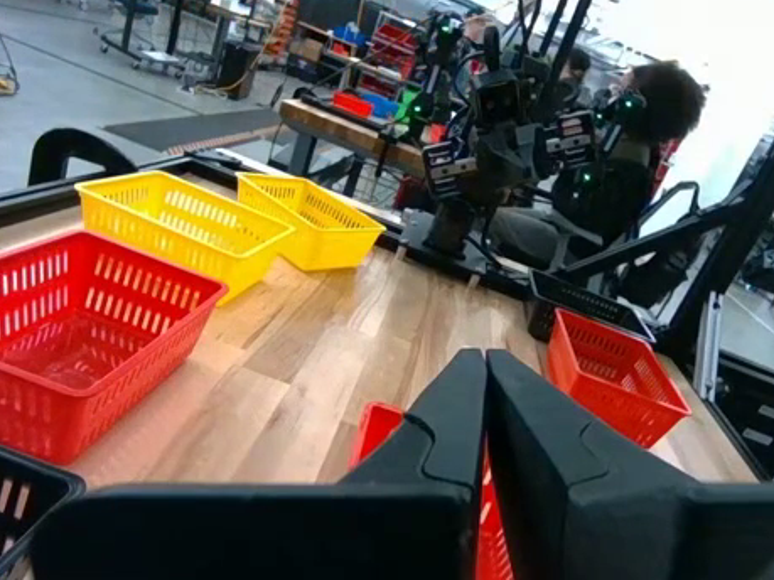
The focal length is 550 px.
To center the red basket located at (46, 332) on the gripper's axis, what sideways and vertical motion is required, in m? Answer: Left by 0.274 m and down by 0.100 m.
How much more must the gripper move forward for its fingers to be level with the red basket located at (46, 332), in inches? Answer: 9.0 in.
